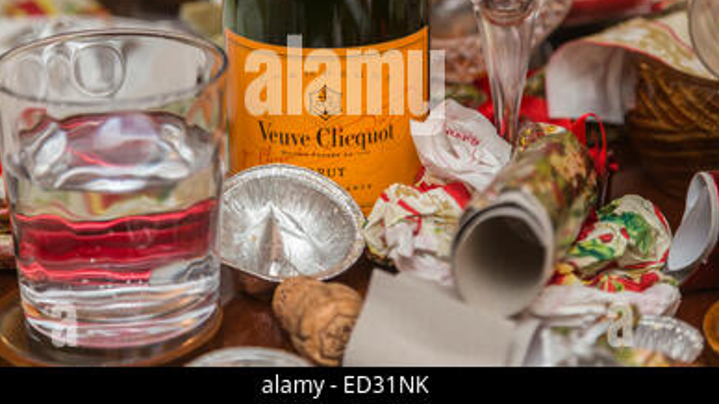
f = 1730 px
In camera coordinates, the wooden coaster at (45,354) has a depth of 57.6 centimetres.
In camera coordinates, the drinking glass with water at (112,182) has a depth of 57.2 centimetres.
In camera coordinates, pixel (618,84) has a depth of 72.4 centimetres.
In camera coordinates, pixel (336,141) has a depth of 63.7 centimetres.
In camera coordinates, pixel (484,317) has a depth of 53.9 centimetres.
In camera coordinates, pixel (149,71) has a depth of 61.4 centimetres.
